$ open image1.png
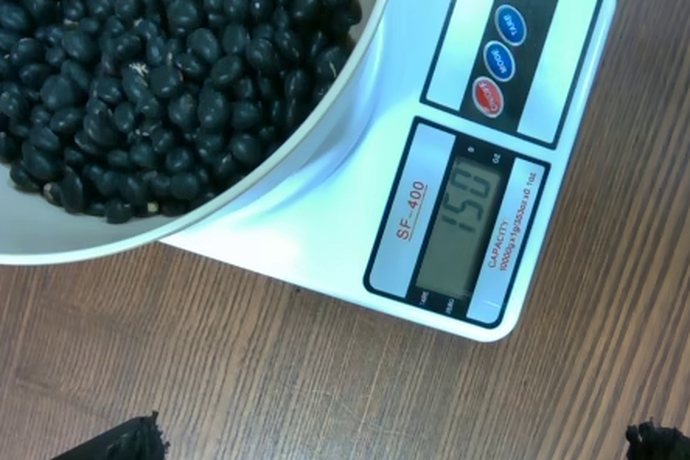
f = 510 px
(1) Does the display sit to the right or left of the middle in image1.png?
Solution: right
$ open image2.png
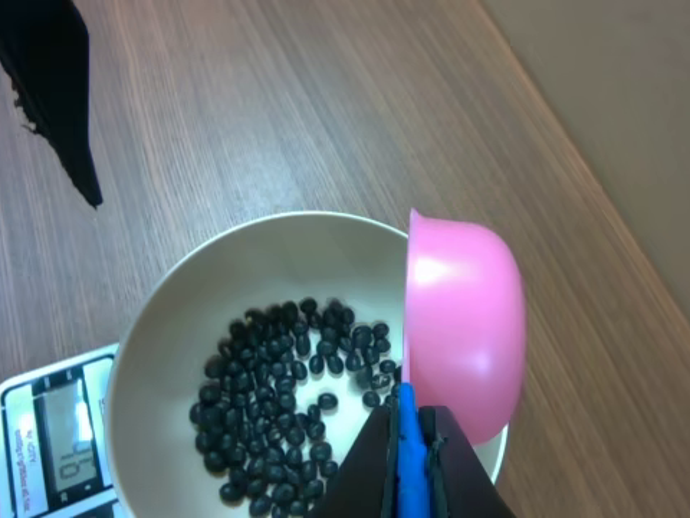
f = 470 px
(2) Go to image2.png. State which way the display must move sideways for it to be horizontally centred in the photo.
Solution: right
